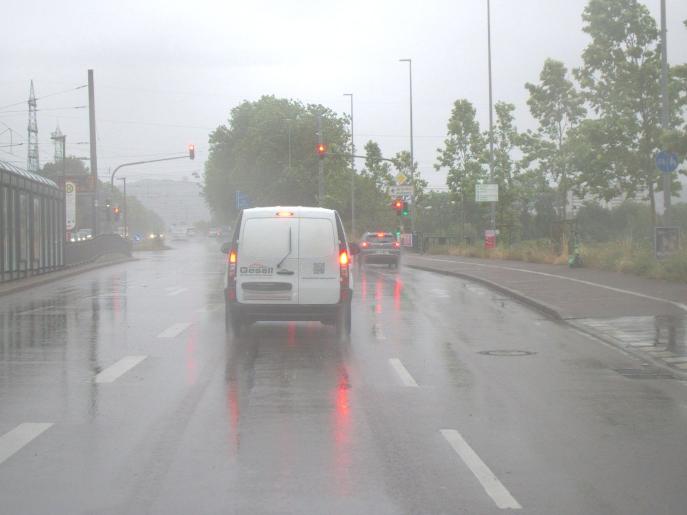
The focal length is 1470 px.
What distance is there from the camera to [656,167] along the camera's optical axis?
43.3m

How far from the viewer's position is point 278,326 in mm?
19286

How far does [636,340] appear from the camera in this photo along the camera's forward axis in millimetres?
19425

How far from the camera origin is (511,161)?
230ft

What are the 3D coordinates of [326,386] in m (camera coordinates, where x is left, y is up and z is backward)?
(0.23, -1.68, -19.34)

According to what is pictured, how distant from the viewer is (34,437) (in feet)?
34.9

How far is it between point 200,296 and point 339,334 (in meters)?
1.90

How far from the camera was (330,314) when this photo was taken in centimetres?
1930

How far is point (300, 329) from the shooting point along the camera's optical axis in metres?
19.4

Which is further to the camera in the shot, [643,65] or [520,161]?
[520,161]

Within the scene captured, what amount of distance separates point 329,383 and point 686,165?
2036 centimetres

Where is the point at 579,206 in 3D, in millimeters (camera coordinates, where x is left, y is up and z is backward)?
(-9027, 1924, -56537)

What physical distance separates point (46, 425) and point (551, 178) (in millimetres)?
47388

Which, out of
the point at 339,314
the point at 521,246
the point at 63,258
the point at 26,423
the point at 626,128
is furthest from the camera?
the point at 521,246

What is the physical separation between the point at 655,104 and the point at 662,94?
32.2 inches

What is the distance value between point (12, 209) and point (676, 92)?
16746 millimetres

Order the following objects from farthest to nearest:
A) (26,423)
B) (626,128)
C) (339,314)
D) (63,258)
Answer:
(63,258) > (626,128) > (339,314) > (26,423)

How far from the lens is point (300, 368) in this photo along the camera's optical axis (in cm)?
1924

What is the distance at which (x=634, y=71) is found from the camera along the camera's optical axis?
143ft

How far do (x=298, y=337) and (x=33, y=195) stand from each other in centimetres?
2140

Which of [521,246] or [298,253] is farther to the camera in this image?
[521,246]

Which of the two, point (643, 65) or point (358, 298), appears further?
point (643, 65)

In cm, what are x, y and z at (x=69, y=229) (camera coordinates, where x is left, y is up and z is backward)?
(884, 88, -4735)
